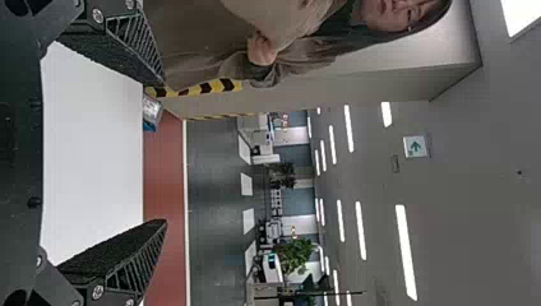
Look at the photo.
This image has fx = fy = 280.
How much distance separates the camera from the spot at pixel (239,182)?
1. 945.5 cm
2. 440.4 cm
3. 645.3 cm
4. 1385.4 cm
3
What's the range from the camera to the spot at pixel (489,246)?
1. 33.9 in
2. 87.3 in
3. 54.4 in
2
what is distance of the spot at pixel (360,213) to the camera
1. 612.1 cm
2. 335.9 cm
1
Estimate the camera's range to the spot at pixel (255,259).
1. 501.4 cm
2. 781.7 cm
2
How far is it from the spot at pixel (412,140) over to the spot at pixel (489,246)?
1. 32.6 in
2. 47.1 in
2
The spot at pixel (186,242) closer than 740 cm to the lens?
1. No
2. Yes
2
